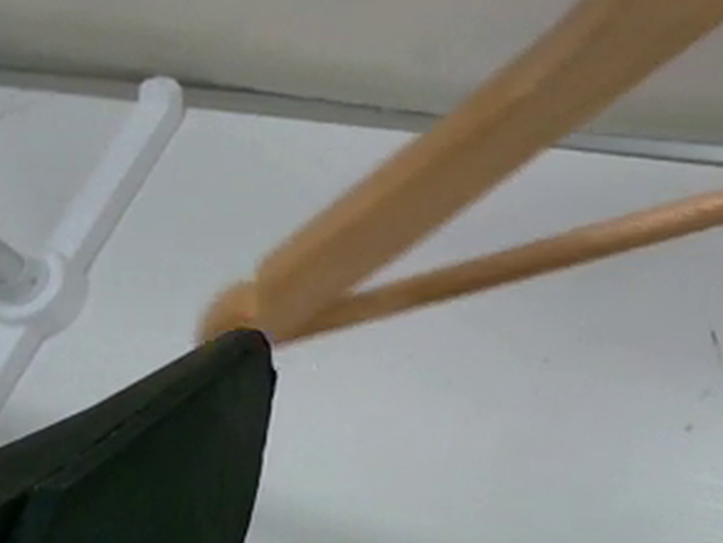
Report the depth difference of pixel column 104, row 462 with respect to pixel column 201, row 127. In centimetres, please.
-67.4 centimeters
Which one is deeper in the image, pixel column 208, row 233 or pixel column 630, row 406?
Pixel column 208, row 233
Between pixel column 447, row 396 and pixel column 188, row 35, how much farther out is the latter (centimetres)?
18.7 centimeters
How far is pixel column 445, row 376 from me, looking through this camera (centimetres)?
57.9 centimeters
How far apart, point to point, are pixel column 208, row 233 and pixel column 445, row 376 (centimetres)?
22.2 centimeters
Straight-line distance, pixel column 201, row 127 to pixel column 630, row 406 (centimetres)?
40.9 centimeters
